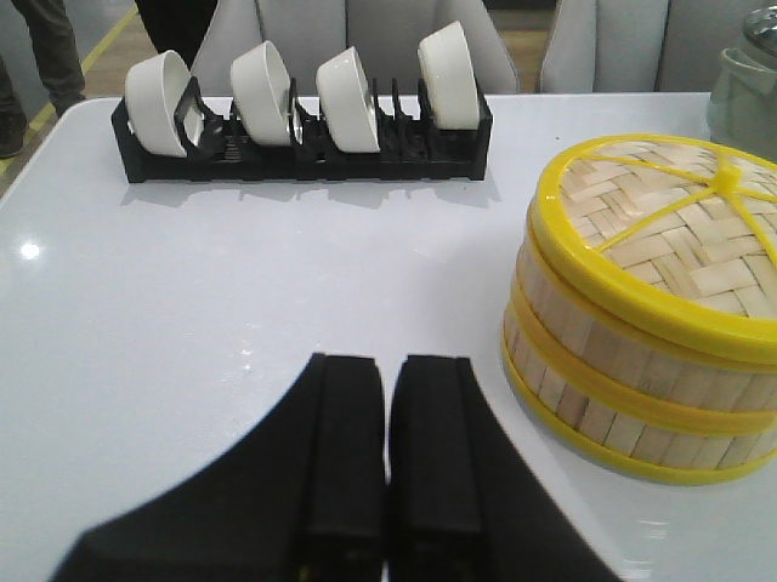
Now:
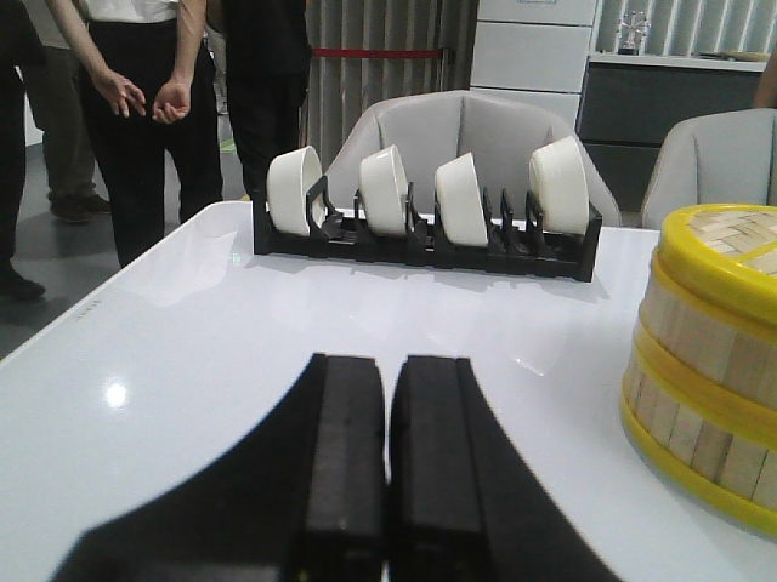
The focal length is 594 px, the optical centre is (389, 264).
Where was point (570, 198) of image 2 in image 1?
[459, 93]
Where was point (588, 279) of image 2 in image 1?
[481, 178]
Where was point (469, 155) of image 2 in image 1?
[351, 51]
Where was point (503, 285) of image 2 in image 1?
[398, 195]
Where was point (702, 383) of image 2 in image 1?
[565, 354]
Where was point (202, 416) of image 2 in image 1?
[99, 419]
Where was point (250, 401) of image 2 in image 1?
[147, 392]
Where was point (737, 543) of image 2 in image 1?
[591, 481]
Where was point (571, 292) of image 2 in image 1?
[464, 196]
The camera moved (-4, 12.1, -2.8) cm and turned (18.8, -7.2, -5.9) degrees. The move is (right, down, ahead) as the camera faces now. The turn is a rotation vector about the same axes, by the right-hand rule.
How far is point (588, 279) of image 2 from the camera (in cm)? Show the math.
Same point in image 1: (481, 178)
Lens distortion: small
Corrected for the turn = (481, 178) rotated by (-18.8, 7.2, 5.9) degrees = (560, 389)
Parallax in y = 389 − 279 = 110 px
Pixels from centre = 389 − 264 = 125 px
Depth = (focal length × move down − pixels from centre × move ahead) / parallax = (594 × 12.1 − 125 × (-2.8)) / 110 = (7187.4 − (-350)) / 110 = 7537.4 / 110 = 68.5 cm
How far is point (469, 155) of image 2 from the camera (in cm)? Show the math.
Same point in image 1: (351, 51)
Lens distortion: small
Corrected for the turn = (351, 51) rotated by (-18.8, 7.2, 5.9) degrees = (437, 255)
Parallax in y = 255 − 155 = 100 px
Pixels from centre = 255 − 264 = -9 px
Depth = (focal length × move down − pixels from centre × move ahead) / parallax = (594 × 12.1 − (-9) × (-2.8)) / 100 = (7187.4 − 25.2) / 100 = 7162.2 / 100 = 71.6 cm
